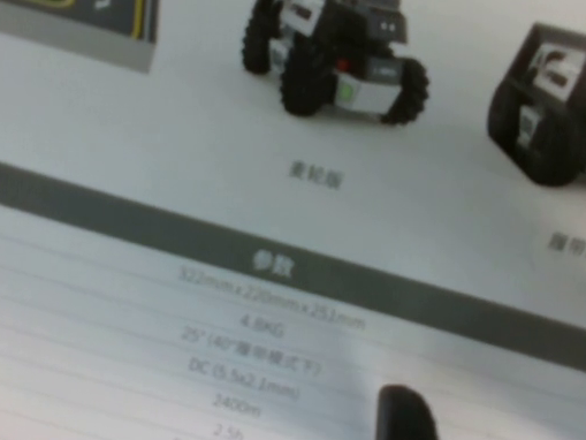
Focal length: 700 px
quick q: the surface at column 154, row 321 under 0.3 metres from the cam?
yep
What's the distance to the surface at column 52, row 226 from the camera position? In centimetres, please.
13.2
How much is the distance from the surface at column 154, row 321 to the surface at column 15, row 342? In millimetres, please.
29
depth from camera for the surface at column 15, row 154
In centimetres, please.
13.1
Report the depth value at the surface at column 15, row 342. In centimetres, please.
13.5
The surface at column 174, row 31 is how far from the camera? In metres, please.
0.126
